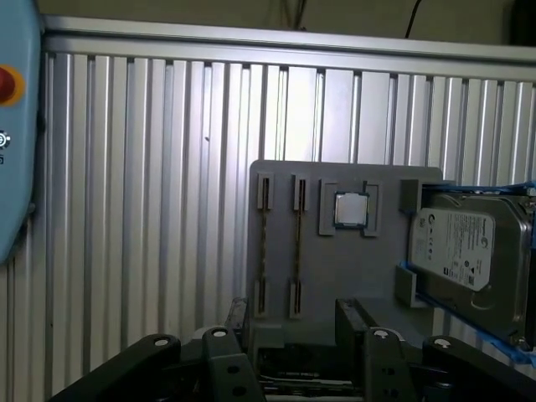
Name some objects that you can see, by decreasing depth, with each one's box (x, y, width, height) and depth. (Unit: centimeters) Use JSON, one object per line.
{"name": "silver CPU chip", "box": [334, 193, 34, 35], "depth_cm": 33.6}
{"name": "silver hard disk drive", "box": [409, 192, 127, 158], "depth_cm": 25.3}

